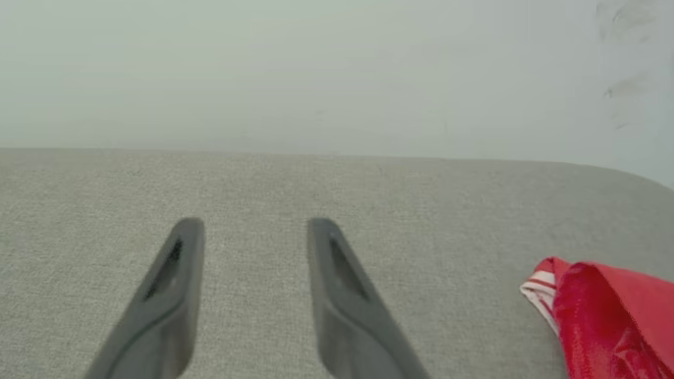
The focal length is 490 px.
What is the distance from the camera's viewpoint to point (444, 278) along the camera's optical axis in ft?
1.137

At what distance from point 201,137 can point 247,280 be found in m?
0.400

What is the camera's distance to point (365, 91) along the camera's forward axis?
649 mm

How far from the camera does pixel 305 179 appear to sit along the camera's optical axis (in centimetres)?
45.9

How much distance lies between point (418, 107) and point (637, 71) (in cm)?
25.7

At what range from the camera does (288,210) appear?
0.403m

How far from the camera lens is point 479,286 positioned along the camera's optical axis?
1.127 feet

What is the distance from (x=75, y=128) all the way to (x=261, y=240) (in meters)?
0.465

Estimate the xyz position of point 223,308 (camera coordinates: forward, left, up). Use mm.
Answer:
(301, 73, -77)

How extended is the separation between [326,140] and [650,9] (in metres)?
0.399

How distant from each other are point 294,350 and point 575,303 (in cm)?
16.3

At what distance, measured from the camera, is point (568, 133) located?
683 millimetres

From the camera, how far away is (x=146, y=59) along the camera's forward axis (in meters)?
0.618

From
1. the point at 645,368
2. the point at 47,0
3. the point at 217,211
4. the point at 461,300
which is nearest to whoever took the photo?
the point at 645,368

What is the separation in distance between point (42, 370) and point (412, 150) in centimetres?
54.2

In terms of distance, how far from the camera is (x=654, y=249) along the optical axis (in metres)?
0.404

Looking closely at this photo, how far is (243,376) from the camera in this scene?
26.3 cm

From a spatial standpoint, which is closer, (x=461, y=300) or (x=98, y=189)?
(x=461, y=300)

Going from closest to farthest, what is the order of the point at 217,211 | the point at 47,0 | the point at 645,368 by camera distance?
the point at 645,368 < the point at 217,211 < the point at 47,0

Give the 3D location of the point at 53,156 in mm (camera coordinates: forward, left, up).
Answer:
(487, 312, 38)

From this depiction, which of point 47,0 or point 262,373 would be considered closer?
point 262,373

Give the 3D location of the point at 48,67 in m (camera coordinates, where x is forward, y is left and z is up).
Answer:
(0.619, 0.402, 0.175)

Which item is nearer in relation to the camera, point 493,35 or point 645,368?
point 645,368
